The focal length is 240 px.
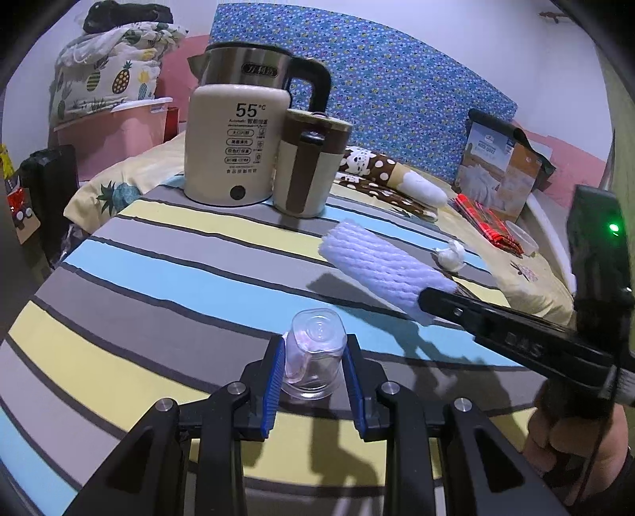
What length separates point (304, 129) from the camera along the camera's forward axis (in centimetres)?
23.4

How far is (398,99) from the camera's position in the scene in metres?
1.032

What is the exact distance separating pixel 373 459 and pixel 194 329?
0.146 m

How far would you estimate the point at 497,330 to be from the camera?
0.094 metres

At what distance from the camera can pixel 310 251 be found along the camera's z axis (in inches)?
10.30

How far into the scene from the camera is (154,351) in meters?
0.131

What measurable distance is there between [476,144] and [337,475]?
1.561 meters

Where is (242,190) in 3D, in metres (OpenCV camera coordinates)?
(-0.092, -0.112, 0.289)

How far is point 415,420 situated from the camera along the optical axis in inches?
2.37

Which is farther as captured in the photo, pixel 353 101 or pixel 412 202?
pixel 353 101

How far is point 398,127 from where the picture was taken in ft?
3.739

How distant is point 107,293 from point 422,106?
1550 millimetres

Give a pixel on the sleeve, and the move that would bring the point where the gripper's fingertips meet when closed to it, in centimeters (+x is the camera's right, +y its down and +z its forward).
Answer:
[377, 266], offset (4.8, -4.4, 5.3)

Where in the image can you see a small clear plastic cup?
[315, 354]

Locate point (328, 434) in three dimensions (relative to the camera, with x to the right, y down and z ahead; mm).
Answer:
(8, 93, 124)

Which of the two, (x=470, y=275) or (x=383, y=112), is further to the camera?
(x=383, y=112)

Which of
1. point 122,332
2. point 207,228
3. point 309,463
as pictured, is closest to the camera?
point 309,463

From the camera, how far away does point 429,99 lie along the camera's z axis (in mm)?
1001

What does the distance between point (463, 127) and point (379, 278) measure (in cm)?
155.3
